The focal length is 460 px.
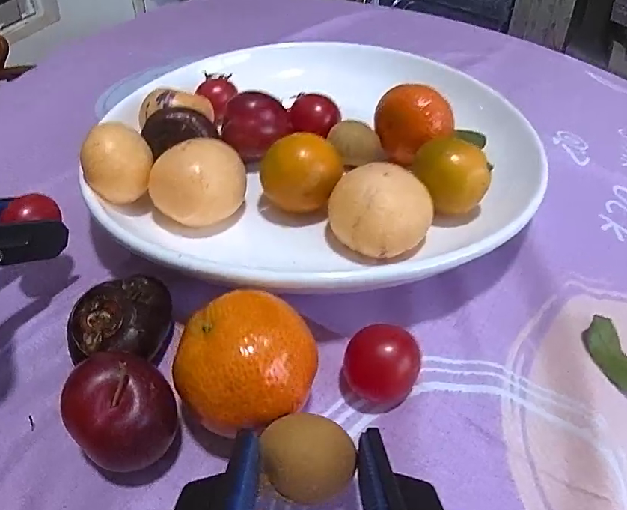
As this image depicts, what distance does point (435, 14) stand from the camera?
1.201m

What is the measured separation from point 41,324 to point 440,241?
0.192 meters

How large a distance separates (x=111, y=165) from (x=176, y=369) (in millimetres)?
112

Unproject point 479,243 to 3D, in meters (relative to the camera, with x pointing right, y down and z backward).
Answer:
(0.064, -0.006, -0.171)

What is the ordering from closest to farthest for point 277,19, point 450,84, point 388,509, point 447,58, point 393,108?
1. point 388,509
2. point 393,108
3. point 450,84
4. point 447,58
5. point 277,19

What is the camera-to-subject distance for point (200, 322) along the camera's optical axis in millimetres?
140

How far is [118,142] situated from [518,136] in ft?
0.708

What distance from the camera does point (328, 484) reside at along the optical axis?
11.3 cm

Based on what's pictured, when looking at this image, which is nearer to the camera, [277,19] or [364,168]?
[364,168]

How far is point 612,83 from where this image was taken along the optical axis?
1.464ft

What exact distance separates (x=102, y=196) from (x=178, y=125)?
0.054m

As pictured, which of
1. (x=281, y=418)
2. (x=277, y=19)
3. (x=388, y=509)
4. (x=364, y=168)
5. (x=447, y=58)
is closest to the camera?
(x=388, y=509)

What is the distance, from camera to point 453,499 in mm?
133

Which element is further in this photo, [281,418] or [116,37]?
[116,37]

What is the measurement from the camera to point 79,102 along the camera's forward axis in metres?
0.384

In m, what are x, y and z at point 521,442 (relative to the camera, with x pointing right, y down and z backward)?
(0.077, 0.067, -0.147)

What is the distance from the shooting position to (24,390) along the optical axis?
0.163 meters

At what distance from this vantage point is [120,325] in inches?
6.41

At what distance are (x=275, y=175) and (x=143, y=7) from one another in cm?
152.9

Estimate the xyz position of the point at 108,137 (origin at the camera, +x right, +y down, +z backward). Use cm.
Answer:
(-9.8, -6.0, -20.2)

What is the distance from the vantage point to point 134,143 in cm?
20.6

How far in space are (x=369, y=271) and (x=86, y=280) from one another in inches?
5.57

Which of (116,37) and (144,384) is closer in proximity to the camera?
(144,384)
